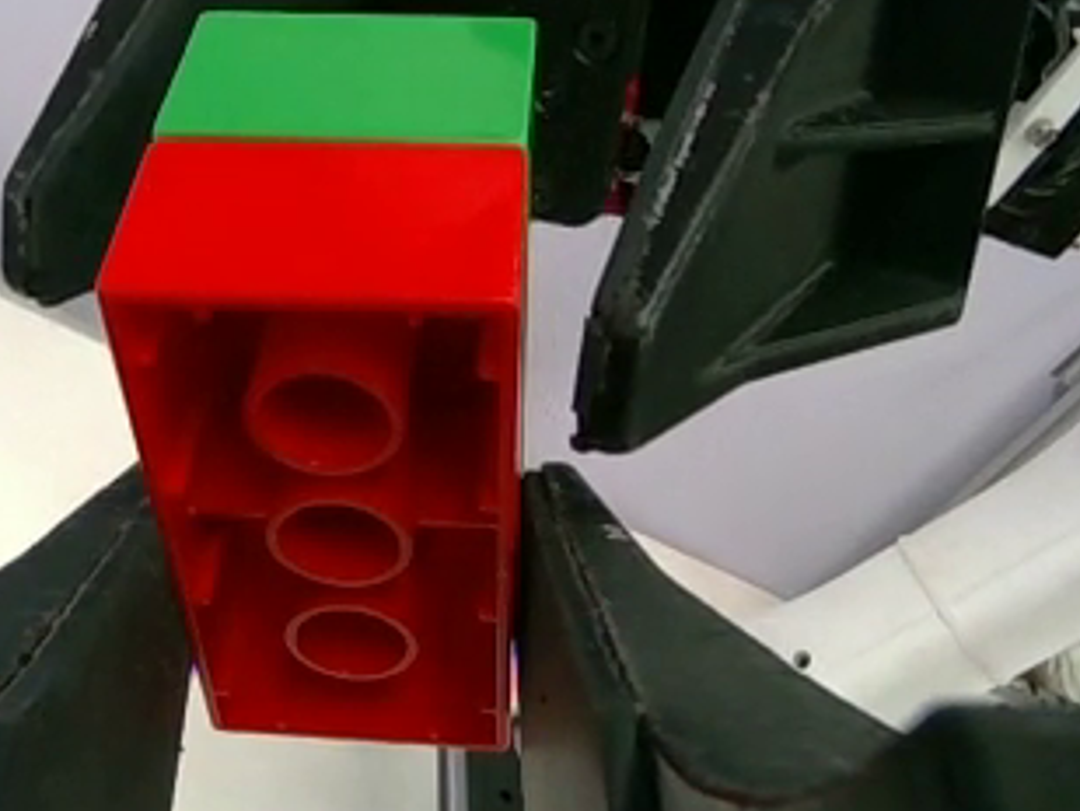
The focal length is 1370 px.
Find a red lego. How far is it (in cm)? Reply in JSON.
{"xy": [312, 302], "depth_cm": 9.7}
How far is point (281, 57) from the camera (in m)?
0.118
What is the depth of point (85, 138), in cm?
13.2
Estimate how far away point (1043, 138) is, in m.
0.264
